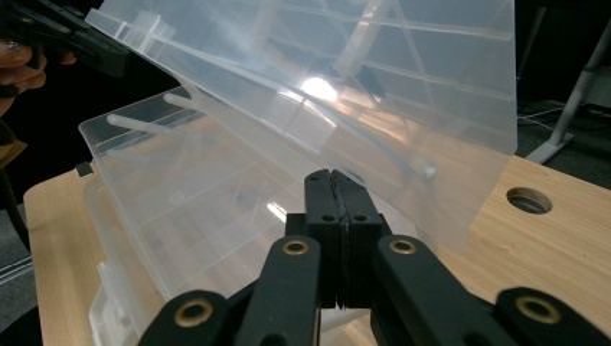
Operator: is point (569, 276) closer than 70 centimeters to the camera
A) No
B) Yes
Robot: B
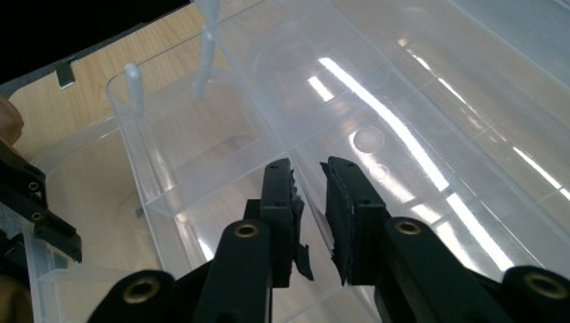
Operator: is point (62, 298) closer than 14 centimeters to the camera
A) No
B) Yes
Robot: A
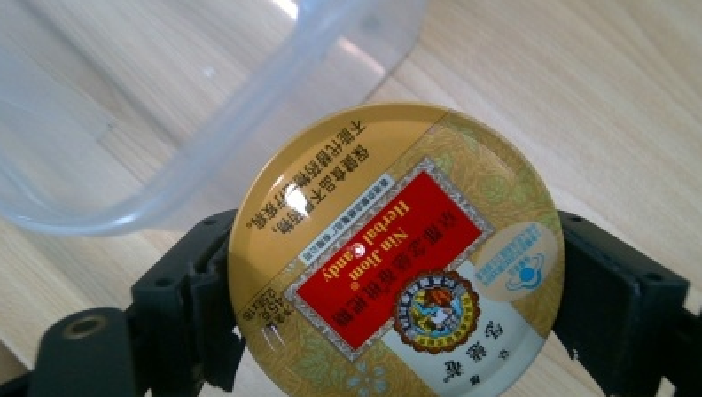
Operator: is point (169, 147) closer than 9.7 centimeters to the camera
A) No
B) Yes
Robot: A
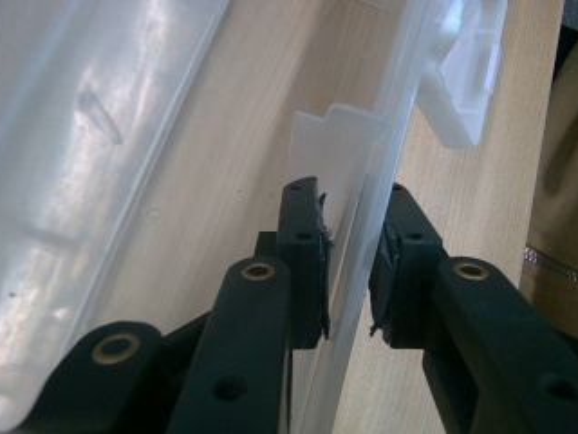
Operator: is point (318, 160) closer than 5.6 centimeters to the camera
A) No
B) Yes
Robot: A
